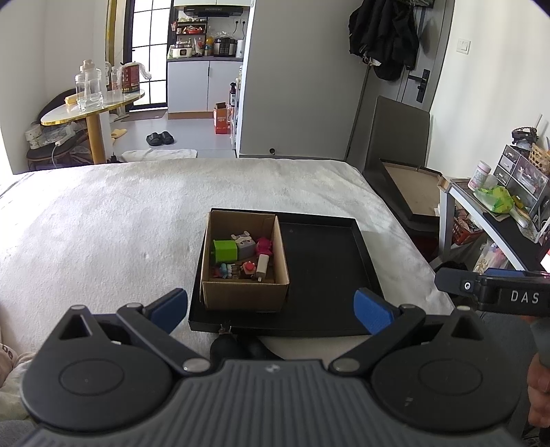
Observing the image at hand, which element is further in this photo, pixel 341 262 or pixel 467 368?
pixel 341 262

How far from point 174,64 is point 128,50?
0.904m

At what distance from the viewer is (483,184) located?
55.3 centimetres

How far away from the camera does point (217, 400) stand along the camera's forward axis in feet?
0.152

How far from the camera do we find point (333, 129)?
76.81 inches

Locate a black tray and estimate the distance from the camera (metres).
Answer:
[326,268], 0.602 metres

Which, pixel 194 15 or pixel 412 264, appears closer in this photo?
pixel 412 264

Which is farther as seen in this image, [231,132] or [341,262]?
[231,132]

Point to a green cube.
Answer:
(224, 250)

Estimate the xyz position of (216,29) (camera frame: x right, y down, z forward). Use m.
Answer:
(-0.680, -2.476, 2.420)

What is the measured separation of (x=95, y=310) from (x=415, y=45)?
182.0 cm

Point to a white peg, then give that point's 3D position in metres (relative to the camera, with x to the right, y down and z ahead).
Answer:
[262,265], at (-0.018, 0.079, 0.528)

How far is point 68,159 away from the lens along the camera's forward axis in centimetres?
118.0

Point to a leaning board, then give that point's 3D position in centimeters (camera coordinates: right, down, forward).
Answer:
(409, 192), at (56.1, -14.4, 92.5)

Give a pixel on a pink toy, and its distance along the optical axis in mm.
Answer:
(263, 244), 572 mm

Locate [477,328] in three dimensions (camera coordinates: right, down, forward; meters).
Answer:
(0.075, 0.036, 0.065)

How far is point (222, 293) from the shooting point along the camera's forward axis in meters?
0.430

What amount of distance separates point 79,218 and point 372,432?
852mm

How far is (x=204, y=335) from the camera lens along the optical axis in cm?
43.6

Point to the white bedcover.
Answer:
(103, 220)

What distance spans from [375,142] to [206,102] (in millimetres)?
2306

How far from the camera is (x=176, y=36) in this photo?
7.716ft

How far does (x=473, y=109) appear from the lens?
80.3 centimetres
